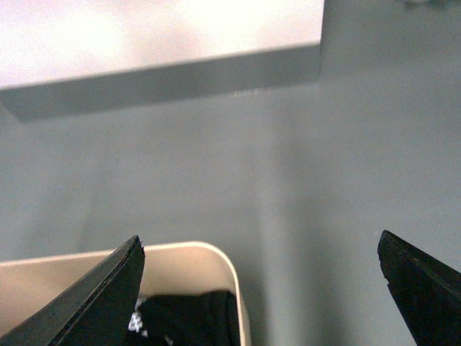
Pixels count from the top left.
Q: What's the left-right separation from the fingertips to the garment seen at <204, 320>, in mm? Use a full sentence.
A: The lateral move that lines the hand up with the garment seen at <204, 320> is 48 mm left.
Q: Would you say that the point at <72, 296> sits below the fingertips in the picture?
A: Yes.
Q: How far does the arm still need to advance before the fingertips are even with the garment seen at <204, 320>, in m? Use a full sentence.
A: Looking down the gripper's axis, the fingertips are behind the garment seen at <204, 320> by 0.185 m.
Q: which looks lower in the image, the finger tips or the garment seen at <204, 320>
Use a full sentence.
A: In the image, the garment seen at <204, 320> appears lower than the finger tips.
